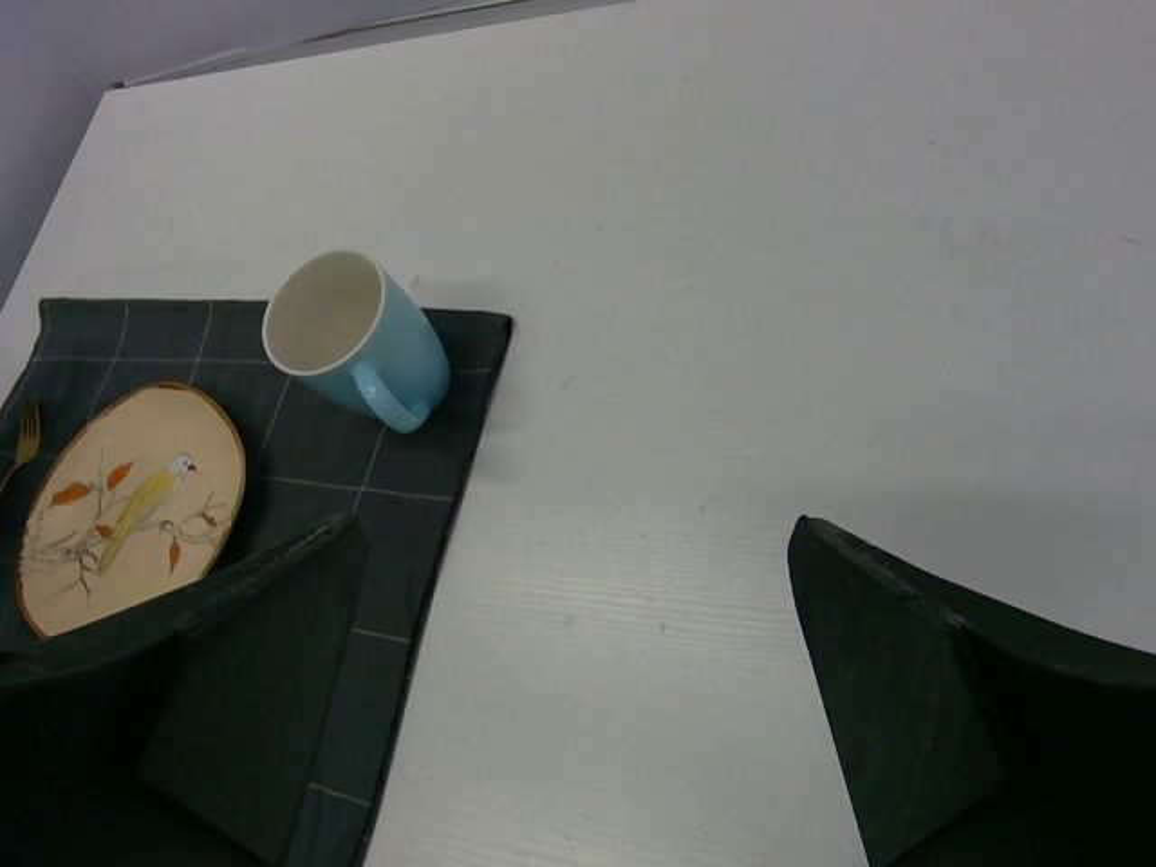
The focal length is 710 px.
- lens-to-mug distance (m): 0.440
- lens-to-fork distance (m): 0.601
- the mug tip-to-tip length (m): 0.114
